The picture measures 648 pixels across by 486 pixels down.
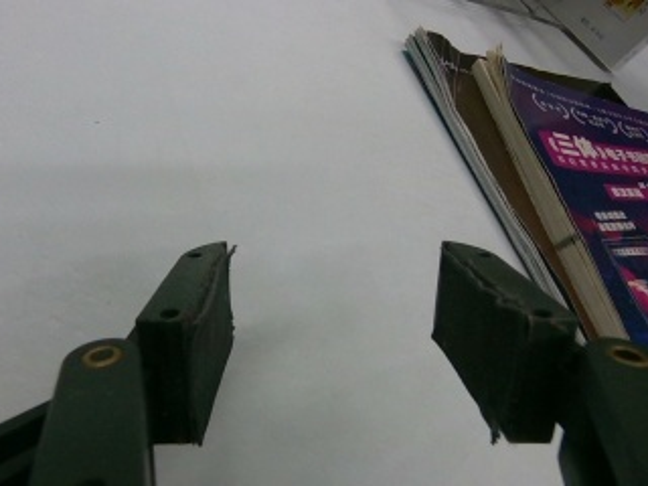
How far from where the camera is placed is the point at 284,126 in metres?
0.18

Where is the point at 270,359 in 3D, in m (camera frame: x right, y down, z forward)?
(-0.016, 0.034, 0.128)

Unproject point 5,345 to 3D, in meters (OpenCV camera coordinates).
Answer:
(-0.077, 0.025, 0.101)

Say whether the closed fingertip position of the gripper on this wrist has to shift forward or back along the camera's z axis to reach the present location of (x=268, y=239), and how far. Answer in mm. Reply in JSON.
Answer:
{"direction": "forward", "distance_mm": 37}

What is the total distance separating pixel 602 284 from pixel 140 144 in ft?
0.63

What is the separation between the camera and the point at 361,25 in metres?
0.26

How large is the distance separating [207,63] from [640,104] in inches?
15.11

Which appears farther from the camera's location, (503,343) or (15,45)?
(15,45)

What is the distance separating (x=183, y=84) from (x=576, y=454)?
172 mm

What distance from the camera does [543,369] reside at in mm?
73

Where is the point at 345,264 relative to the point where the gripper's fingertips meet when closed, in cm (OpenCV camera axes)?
(0.4, 0.0, 4.5)

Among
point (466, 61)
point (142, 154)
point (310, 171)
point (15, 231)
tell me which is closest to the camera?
point (15, 231)

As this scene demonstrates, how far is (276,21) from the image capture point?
0.23 metres

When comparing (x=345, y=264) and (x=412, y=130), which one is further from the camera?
(x=412, y=130)

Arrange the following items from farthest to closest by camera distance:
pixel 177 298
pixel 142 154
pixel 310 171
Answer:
pixel 310 171, pixel 142 154, pixel 177 298

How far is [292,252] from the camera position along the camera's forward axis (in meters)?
0.15

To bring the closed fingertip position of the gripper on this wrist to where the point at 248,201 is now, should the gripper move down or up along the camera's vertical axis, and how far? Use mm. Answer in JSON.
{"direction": "up", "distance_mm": 22}

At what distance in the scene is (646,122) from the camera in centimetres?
32.4

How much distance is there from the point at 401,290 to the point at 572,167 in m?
0.14

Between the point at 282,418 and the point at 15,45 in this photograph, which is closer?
the point at 282,418

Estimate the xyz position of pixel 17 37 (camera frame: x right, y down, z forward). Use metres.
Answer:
(-0.111, -0.075, 0.152)

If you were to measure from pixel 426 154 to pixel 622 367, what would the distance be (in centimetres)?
16.3

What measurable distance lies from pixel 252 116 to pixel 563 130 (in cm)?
18.6

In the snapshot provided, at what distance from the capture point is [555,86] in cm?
29.0

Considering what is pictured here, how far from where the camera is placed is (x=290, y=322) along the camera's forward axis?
137 mm

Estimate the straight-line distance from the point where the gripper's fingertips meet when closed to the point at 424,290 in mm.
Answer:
65

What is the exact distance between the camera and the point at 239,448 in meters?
0.11
